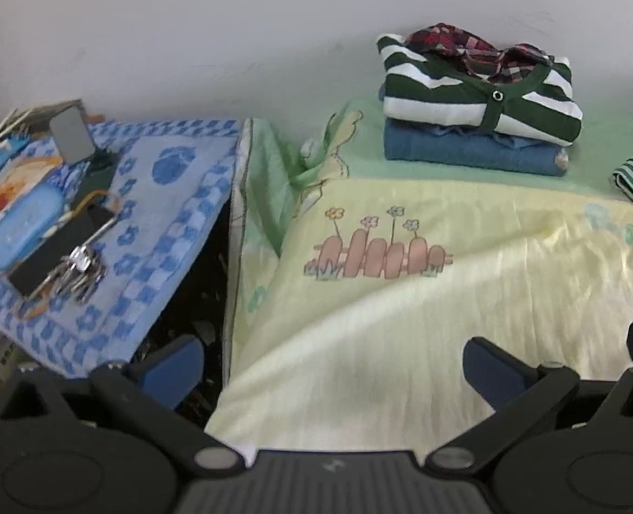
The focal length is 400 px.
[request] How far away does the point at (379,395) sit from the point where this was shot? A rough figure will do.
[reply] 11 inches.
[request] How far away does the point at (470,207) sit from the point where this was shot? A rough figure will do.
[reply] 16 inches.
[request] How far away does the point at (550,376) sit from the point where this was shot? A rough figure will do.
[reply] 3 inches.
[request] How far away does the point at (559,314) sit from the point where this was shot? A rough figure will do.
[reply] 12 inches.
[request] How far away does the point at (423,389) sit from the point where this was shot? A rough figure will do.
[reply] 11 inches.
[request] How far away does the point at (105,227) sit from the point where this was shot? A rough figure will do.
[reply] 19 inches.
